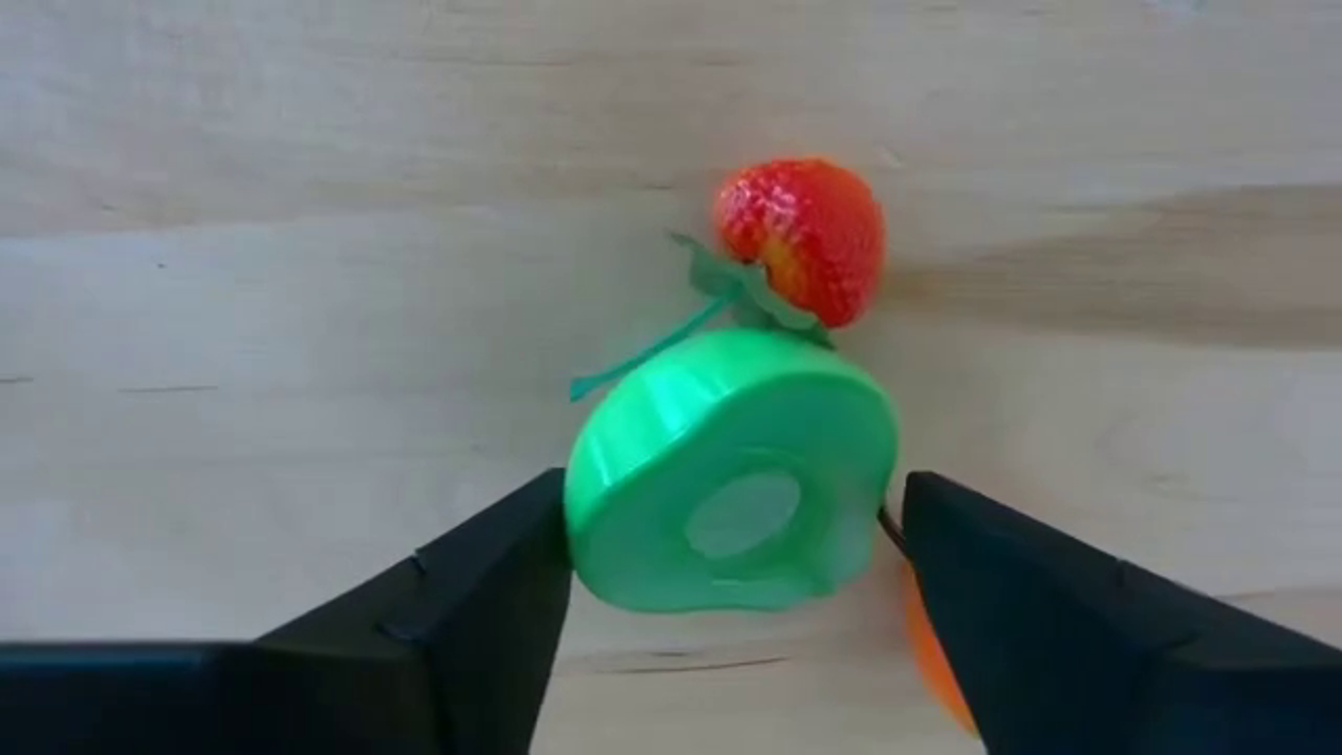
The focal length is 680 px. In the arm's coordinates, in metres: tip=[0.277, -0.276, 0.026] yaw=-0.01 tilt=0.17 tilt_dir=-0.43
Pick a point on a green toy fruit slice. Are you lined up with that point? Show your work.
Green toy fruit slice: pixel (730, 493)
Where the gripper would land: (738, 502)
Gap right in the image ≈ -0.004 m
Gap up in the image ≈ 0.009 m
Image right, in the arm's axes = (cos(yaw), sin(yaw)) = (cos(-0.01), sin(-0.01)) = (1.000, -0.010)
Image up, in the arm's axes = (-sin(yaw), cos(yaw)) = (0.010, 1.000)
Move = gap right × image right + gap up × image up = -0.004 × (1.000, -0.010) + 0.009 × (0.010, 1.000) = (-0.004, 0.009) m
Goal = tip + move = (0.277, -0.276) + (-0.004, 0.009) = (0.273, -0.267) m
Length of the move = √((-0.004)² + 0.009²) = 0.010 m
Lined up (within 0.02 m)? 0.010 < 0.02, so yes
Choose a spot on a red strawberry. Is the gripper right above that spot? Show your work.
Red strawberry: pixel (799, 238)
Where the gripper would land: (738, 502)
Gap right in the image ≈ 0.009 m
Gap up in the image ≈ 0.041 m
Image right, in the arm's axes = (cos(yaw), sin(yaw)) = (cos(-0.01), sin(-0.01)) = (1.000, -0.010)
Image up, in the arm's axes = (-sin(yaw), cos(yaw)) = (0.010, 1.000)
Move = gap right × image right + gap up × image up = 0.009 × (1.000, -0.010) + 0.041 × (0.010, 1.000) = (0.009, 0.041) m
Goal = tip + move = (0.277, -0.276) + (0.009, 0.041) = (0.286, -0.235) m
Length of the move = √(0.009² + 0.041²) = 0.042 m
Lined up (within 0.02 m)? 0.042 ≥ 0.02, so no
